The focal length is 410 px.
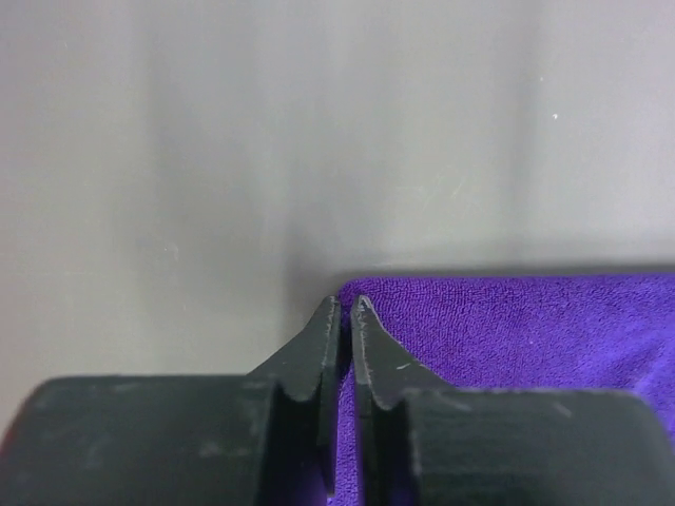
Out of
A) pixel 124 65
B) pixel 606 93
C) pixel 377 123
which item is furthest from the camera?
pixel 606 93

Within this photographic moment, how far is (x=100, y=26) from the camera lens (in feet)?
0.380

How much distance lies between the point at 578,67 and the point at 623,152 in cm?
4.2

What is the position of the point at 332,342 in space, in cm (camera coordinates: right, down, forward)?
(-0.3, 2.2, 10.2)

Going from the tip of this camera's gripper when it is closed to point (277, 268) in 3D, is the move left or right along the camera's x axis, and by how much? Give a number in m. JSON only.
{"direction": "left", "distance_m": 0.023}

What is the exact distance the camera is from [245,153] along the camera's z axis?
13.3 cm

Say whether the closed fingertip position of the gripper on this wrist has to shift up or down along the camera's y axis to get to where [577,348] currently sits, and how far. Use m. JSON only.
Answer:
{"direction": "down", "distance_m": 0.022}

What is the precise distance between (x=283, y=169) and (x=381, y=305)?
0.061 meters

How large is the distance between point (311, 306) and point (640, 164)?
0.153m

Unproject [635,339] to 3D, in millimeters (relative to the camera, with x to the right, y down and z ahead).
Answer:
(130, 38, 181)

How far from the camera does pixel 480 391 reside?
0.034 meters

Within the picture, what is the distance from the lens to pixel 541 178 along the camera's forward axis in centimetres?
16.4

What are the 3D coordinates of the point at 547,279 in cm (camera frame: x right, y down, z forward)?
(8.4, 1.1, 16.7)

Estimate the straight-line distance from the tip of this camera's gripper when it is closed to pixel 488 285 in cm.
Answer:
5.8

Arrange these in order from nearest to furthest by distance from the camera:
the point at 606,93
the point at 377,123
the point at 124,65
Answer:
1. the point at 124,65
2. the point at 377,123
3. the point at 606,93

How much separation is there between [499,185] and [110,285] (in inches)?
5.61

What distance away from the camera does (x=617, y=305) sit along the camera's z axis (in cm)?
17.6

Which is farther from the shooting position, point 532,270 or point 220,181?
point 532,270

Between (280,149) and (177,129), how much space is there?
0.104 feet

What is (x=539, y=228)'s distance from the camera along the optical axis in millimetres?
168

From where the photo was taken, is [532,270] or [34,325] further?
[532,270]

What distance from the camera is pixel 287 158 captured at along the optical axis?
5.38 inches

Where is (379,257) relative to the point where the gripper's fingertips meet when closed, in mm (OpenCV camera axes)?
(12, -18, 3)

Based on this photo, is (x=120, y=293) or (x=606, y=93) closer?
(x=120, y=293)

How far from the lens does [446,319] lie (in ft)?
0.530

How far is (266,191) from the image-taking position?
13.7cm

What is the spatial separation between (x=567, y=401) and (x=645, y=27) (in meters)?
0.194
